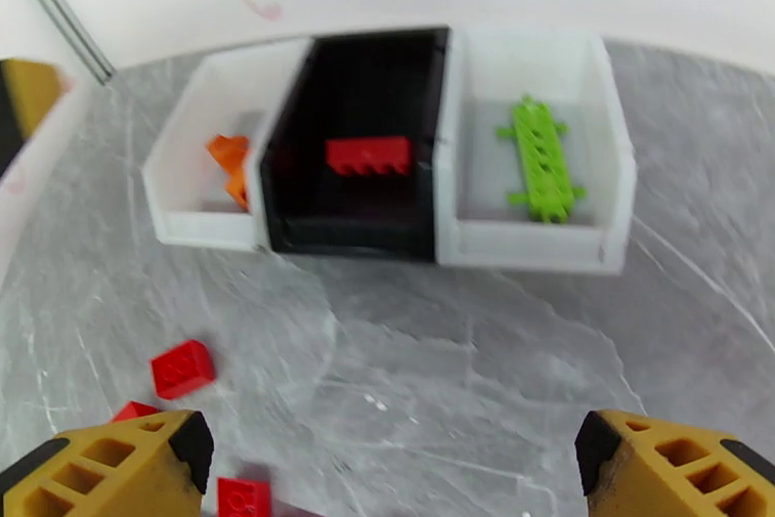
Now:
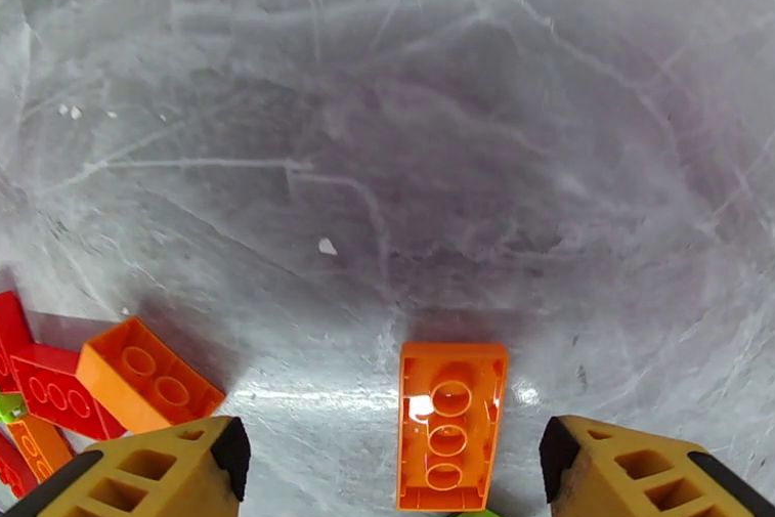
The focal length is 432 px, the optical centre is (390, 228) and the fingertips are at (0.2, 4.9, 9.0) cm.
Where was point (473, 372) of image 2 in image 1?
out of view
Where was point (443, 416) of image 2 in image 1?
out of view
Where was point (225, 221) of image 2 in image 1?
[477, 497]
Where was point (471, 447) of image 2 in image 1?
out of view
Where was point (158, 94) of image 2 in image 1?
[450, 421]
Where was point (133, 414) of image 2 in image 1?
out of view
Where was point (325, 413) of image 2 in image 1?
out of view
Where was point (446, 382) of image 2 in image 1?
out of view
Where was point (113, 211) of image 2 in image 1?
[399, 473]
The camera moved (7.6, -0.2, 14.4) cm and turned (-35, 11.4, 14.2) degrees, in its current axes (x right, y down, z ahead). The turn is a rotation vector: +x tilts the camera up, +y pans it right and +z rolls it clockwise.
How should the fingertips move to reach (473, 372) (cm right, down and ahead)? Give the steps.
Match in image 1: out of view, so can't triangulate
Depth by eye: about 12.4 cm
Right of the camera: about 2.5 cm
Down from the camera: about 4.3 cm
Offset = (right, down, depth) - fingertips = (2.5, 4.3, 12.4) - (0.2, 4.9, 9.0) = (2.3, -0.6, 3.4) cm
Between the fingers? no
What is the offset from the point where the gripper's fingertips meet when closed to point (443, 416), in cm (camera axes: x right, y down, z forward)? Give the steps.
Match in image 1: out of view, so can't triangulate
Depth by eye: about 12.5 cm
Right of the camera: about 1.7 cm
Down from the camera: about 5.9 cm
Offset = (right, down, depth) - fingertips = (1.7, 5.9, 12.5) - (0.2, 4.9, 9.0) = (1.5, 1.0, 3.5) cm
Between the fingers? no
